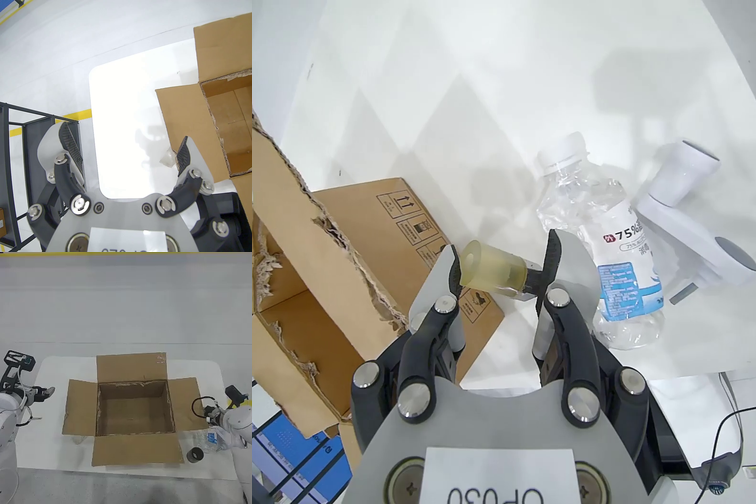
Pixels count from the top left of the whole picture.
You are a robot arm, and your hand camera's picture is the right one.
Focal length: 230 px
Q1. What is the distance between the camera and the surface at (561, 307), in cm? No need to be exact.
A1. 9

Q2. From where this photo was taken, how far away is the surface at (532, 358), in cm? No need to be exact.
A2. 33

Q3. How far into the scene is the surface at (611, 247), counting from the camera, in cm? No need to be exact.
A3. 17

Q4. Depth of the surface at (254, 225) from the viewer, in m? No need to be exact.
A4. 0.18

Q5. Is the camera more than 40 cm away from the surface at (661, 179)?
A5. No.

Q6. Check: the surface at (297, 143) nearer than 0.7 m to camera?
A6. Yes.

